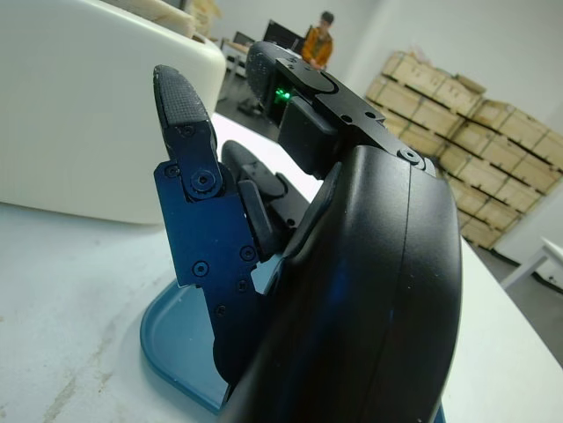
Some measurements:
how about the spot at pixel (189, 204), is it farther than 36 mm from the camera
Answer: Yes.
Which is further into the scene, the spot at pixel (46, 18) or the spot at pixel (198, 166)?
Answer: The spot at pixel (46, 18).
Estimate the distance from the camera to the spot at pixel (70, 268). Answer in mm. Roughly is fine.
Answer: 187 mm.
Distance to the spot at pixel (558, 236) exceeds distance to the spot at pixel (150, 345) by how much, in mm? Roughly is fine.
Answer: 2423 mm.
